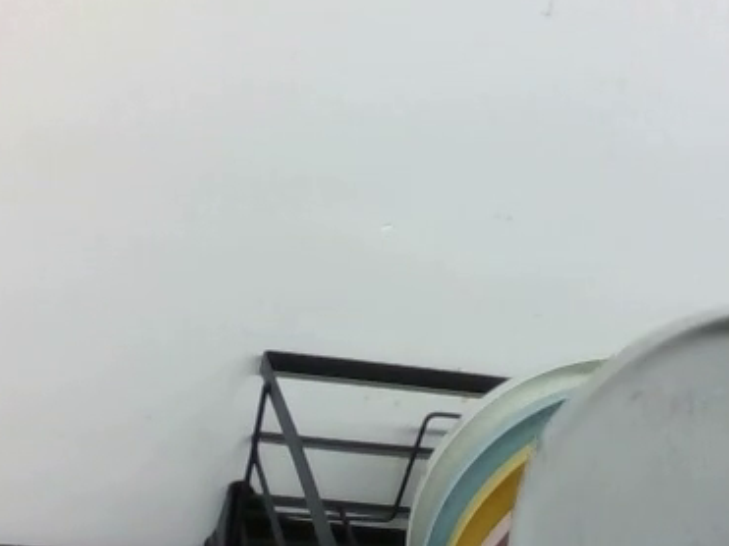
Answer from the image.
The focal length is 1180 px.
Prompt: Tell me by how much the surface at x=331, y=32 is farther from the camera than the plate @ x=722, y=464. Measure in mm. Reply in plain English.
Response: 167 millimetres farther.

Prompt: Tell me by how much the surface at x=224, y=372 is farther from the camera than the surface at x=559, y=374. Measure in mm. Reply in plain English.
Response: 119 millimetres farther.

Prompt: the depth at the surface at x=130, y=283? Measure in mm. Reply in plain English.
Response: Maybe 684 millimetres.

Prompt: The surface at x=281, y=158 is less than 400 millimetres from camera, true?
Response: No

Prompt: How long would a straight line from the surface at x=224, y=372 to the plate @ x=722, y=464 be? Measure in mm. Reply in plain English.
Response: They're about 323 millimetres apart.

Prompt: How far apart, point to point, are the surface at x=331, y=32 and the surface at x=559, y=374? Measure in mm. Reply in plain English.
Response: They're about 226 millimetres apart.

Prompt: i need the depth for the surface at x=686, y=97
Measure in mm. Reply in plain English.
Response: The camera is 724 millimetres from the surface at x=686, y=97.

